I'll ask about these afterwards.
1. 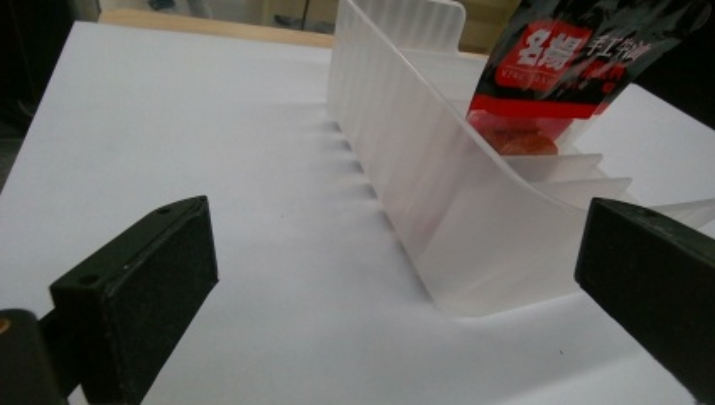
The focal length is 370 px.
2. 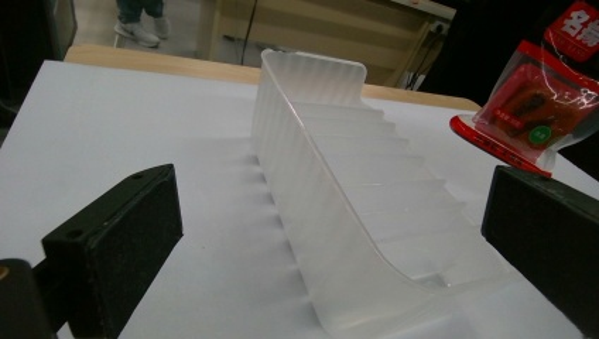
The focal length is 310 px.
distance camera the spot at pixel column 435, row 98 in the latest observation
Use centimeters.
66 cm.
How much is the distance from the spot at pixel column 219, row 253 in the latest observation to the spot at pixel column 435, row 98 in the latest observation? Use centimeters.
61 cm.
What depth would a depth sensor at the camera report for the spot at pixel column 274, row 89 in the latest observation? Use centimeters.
23 cm.
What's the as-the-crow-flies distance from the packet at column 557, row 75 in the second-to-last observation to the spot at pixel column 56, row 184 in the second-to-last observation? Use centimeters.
26 cm.
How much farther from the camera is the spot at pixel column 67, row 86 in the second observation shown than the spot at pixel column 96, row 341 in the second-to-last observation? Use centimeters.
24 cm.
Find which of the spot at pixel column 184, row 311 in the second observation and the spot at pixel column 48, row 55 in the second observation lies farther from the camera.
The spot at pixel column 48, row 55 in the second observation.
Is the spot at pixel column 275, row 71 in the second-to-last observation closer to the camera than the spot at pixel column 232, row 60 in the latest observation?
Yes.
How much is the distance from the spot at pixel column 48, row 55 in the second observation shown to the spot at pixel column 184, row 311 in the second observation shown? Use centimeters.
137 cm.
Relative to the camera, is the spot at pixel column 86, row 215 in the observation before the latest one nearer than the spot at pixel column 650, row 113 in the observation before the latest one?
Yes.
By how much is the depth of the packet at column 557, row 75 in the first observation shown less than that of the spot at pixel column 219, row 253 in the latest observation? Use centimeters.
3 cm.
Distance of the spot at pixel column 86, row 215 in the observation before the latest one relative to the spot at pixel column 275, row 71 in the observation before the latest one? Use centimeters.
21 cm.
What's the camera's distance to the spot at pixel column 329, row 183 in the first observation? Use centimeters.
24 cm.
